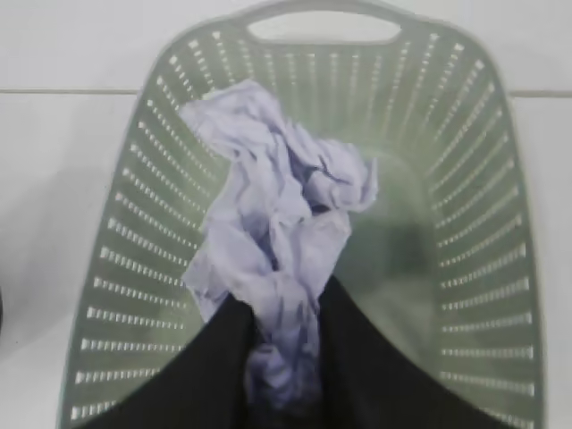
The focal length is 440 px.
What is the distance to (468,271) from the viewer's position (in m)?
0.202

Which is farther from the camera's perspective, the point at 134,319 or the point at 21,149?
the point at 21,149

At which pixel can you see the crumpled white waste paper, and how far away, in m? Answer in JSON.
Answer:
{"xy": [278, 224], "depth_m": 0.090}

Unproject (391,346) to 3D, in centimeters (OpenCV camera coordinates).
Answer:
(2.0, 2.8, 8.3)

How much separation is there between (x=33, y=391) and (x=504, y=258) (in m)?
0.245

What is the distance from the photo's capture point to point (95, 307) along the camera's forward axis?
16.4 cm

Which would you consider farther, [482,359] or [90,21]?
[90,21]

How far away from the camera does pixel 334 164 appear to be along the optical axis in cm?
9.9

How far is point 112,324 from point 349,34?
23.1 centimetres

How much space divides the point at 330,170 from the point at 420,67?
13.4 centimetres

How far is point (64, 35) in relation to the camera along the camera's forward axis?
328mm

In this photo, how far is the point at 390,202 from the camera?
0.249m

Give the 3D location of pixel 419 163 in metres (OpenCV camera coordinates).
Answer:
(0.074, -0.019, 0.248)

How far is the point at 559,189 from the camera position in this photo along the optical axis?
24.4 centimetres

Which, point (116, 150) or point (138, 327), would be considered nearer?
point (138, 327)

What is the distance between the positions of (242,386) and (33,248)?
0.777 feet

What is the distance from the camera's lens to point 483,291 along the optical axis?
184mm

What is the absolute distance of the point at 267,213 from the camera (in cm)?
9.3
